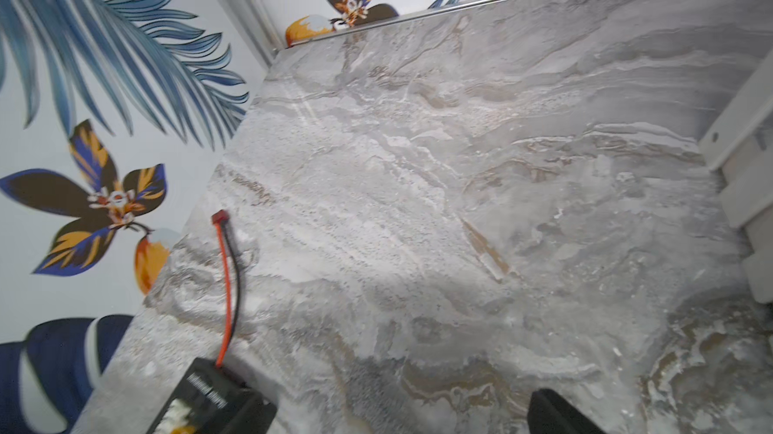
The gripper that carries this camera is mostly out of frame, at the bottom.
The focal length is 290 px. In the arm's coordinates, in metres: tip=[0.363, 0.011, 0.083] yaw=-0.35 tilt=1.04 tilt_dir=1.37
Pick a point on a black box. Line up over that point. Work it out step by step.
Black box: at (180, 427)
Going straight down, the gripper lands at: (430, 418)
Offset right in the image ≈ -0.147 m
Offset up in the image ≈ -0.004 m
Image right, in the arm's axes = (cos(yaw), sin(yaw)) = (cos(-0.35), sin(-0.35)) = (0.939, -0.343)
Image up, in the arm's axes = (-sin(yaw), cos(yaw)) = (0.343, 0.939)
Move = offset right × image right + offset up × image up = -0.147 × (0.939, -0.343) + (-0.004) × (0.343, 0.939) = (-0.139, 0.047) m
Target = tip + move = (0.363, 0.011) + (-0.139, 0.047) = (0.224, 0.058) m
Length of the move = √((-0.139)² + 0.047²) = 0.147 m
Lined up already (within 0.02 m)? 0.147 ≥ 0.02, so no
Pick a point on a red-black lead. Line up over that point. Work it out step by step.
Red-black lead: at (231, 289)
Going straight down, the gripper lands at: (430, 418)
Offset right in the image ≈ -0.154 m
Offset up in the image ≈ 0.086 m
Image right, in the arm's axes = (cos(yaw), sin(yaw)) = (cos(-0.35), sin(-0.35)) = (0.939, -0.343)
Image up, in the arm's axes = (-sin(yaw), cos(yaw)) = (0.343, 0.939)
Move = offset right × image right + offset up × image up = -0.154 × (0.939, -0.343) + 0.086 × (0.343, 0.939) = (-0.115, 0.134) m
Target = tip + move = (0.363, 0.011) + (-0.115, 0.134) = (0.248, 0.145) m
Length of the move = √((-0.115)² + 0.134²) = 0.177 m
Lined up already (within 0.02 m)? 0.177 ≥ 0.02, so no
